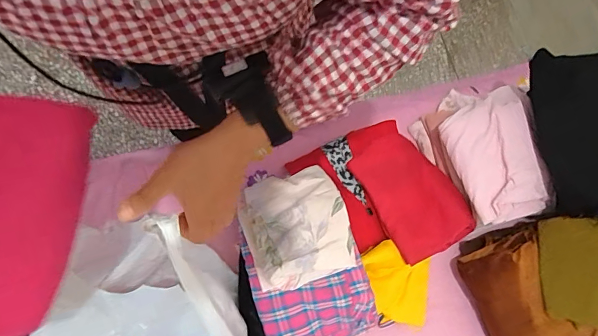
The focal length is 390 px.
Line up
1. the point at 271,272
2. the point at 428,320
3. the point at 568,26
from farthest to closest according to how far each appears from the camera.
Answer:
the point at 568,26 → the point at 428,320 → the point at 271,272

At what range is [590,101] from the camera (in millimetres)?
629

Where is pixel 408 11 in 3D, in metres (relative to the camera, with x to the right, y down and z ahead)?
(0.093, -0.132, 0.333)

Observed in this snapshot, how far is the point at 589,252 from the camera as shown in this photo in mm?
604

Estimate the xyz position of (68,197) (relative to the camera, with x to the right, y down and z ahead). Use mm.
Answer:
(-219, 28, 376)

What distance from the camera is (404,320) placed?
716 mm

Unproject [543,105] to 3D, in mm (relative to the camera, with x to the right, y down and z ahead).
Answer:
(416, -106, 673)

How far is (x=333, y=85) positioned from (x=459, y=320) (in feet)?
1.905

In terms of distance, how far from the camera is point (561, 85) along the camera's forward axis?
0.651 m

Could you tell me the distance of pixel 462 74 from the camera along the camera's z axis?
142.6 centimetres

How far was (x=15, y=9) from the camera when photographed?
278 mm

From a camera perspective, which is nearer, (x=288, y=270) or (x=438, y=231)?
(x=288, y=270)

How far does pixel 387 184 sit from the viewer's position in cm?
68.5

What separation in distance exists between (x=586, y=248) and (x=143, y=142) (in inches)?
47.88

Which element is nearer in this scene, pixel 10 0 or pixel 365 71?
pixel 10 0

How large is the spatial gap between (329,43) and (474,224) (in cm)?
49.3

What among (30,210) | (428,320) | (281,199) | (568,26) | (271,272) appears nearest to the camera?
(30,210)

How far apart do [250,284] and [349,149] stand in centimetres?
30.2

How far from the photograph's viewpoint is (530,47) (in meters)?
1.471

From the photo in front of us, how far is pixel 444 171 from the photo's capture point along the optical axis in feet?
2.477

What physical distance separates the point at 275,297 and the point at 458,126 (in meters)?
0.438

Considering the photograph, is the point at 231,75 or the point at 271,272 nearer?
the point at 231,75

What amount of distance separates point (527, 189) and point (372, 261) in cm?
28.7
